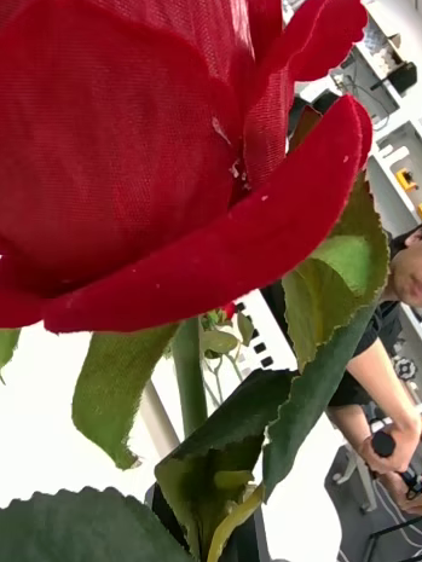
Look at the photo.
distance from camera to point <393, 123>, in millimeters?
4814 millimeters
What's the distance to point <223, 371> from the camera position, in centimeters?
77.2 centimeters
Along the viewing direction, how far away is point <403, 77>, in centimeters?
489.7 centimeters
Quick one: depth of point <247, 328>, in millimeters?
796 millimeters
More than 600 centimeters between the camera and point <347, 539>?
no
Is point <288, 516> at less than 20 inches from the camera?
no
